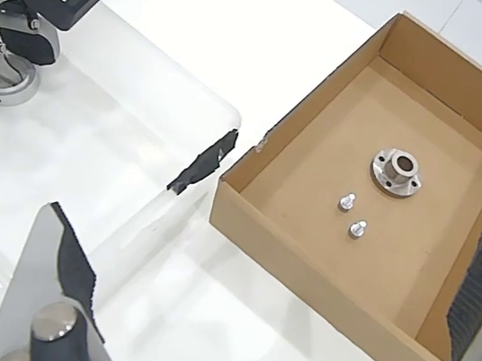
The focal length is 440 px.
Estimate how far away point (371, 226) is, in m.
0.41
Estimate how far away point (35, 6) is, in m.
0.28
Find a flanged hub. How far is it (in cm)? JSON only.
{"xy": [399, 170], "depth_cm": 43.3}
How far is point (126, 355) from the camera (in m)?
0.31
